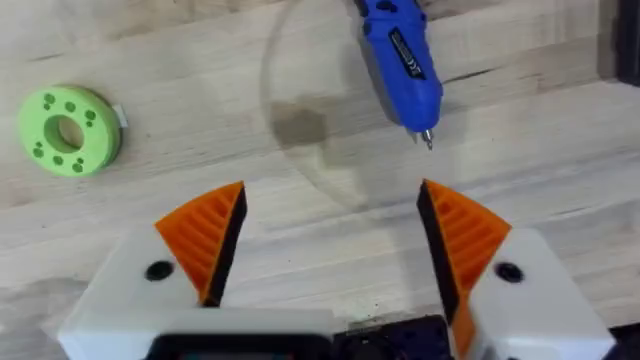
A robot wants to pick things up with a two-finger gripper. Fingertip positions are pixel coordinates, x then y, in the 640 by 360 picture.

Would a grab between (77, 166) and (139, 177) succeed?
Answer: No

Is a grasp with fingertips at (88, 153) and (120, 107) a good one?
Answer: No

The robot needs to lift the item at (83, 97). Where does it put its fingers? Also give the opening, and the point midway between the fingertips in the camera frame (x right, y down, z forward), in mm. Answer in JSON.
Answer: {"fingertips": [[48, 76], [74, 127]], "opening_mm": 51, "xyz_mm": [-257, -70, 357]}

